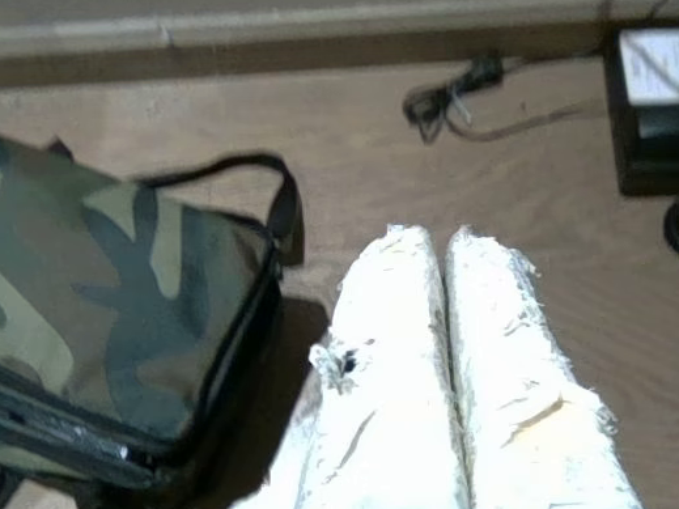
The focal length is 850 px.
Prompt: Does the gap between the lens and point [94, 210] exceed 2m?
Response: No

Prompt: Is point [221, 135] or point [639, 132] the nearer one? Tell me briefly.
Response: Comparing how far point [221, 135] and point [639, 132] are from the camera, the nearer is point [639, 132].

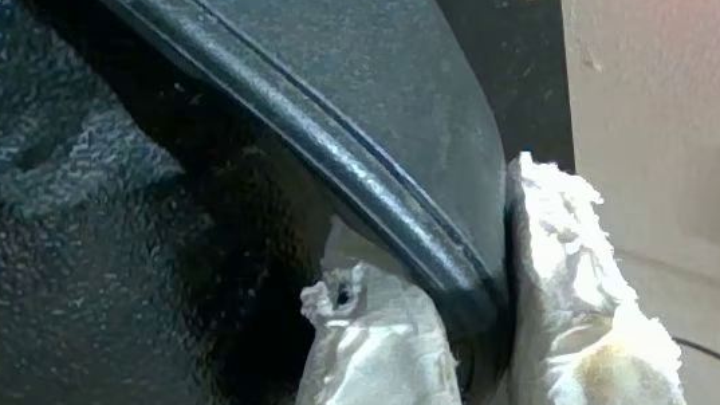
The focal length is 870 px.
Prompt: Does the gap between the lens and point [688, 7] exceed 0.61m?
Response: No

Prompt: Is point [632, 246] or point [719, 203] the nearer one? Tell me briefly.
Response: Comparing how far point [632, 246] and point [719, 203] are from the camera, the nearer is point [719, 203].

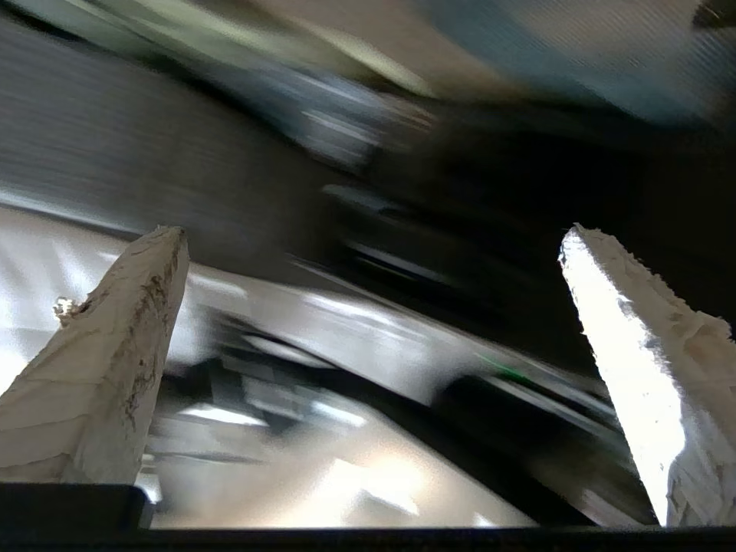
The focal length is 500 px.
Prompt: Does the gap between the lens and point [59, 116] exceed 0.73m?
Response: No

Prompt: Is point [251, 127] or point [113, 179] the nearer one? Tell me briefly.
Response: Comparing how far point [251, 127] and point [113, 179] are from the camera, the nearer is point [113, 179].

